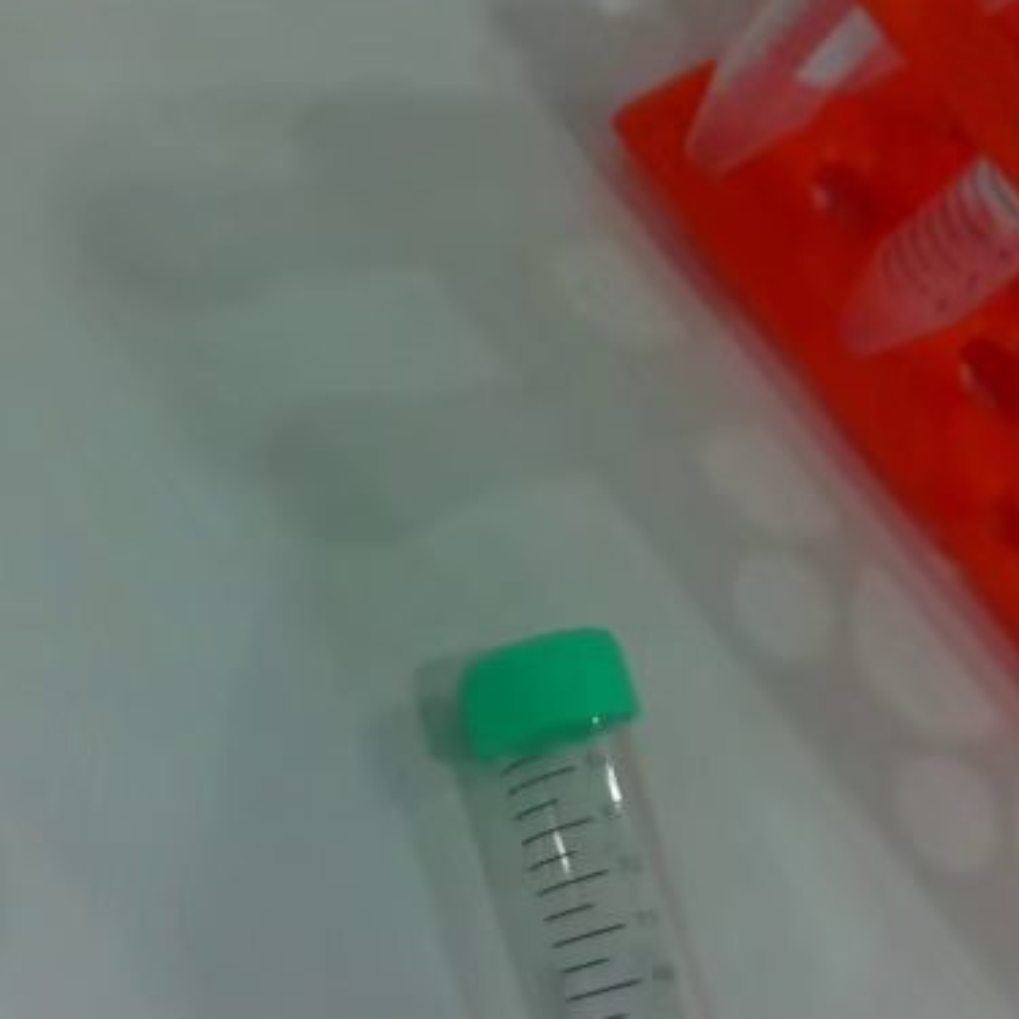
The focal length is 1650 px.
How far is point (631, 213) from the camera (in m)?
0.25
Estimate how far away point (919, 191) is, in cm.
26.0
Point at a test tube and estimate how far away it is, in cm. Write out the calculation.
Pixel: (550, 707)
Endpoints: (508, 940), (673, 904)
Apparent size = √((673 - 508)² + (940 - 904)²) = 169 px
Physical size ≈ 2.0 cm
Distance from the camera = focal length × physical size / apparent size = 1650 × 2.0 / 169 = 19.5 cm
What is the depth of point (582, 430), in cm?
23.3
